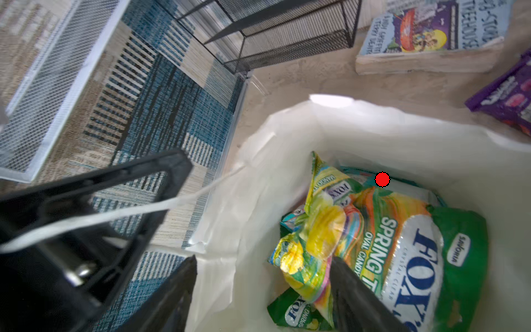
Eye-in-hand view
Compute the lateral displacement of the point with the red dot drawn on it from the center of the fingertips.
right: 0.143 m

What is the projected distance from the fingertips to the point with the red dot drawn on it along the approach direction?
about 0.125 m

